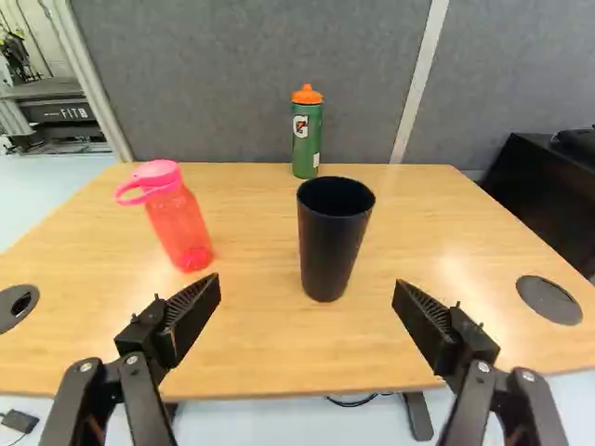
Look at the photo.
the black cup len: 6.5 inches.
gripper opening for the black cup: 2.8 inches.
depth reading for the pink bottle at pixel x=172, y=209: 11.1 inches.
farther from lens, the black cup or the green bottle at pixel x=307, y=101: The green bottle.
